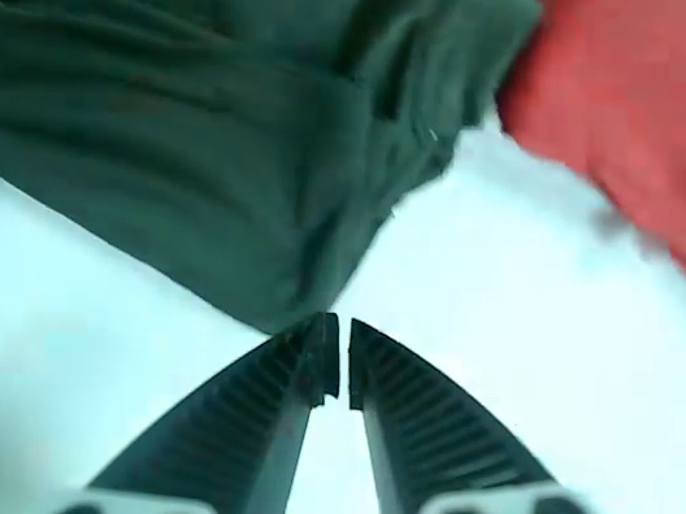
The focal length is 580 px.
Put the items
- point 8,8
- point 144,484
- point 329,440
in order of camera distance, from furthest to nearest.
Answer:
point 329,440 → point 8,8 → point 144,484

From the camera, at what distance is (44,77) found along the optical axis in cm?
17.4

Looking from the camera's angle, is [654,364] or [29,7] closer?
[29,7]

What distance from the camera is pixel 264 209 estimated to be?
18.5cm

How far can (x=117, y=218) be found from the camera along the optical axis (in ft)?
0.593

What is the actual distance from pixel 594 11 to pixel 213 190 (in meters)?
0.125

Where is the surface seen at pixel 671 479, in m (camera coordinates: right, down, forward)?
(0.130, 0.089, 0.229)

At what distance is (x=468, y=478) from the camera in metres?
0.084

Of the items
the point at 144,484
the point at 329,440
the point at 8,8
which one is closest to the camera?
the point at 144,484

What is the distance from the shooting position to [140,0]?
0.174 metres

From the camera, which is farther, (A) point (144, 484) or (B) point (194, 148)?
(B) point (194, 148)

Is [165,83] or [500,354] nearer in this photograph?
[165,83]

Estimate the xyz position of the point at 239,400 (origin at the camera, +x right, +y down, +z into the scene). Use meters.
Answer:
(-0.018, 0.025, 0.103)

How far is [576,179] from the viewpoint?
201 millimetres

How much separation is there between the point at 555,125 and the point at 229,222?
0.102 m

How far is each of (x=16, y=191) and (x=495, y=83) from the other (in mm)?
149

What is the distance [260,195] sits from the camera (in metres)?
0.184

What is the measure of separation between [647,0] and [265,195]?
12.9 cm

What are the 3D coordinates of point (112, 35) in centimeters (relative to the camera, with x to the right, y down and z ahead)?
(-6.7, -6.5, 17.4)

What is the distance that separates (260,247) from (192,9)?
7.4 centimetres

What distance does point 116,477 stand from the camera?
84mm

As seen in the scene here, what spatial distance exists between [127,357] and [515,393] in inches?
5.33

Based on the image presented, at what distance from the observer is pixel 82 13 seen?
0.172m
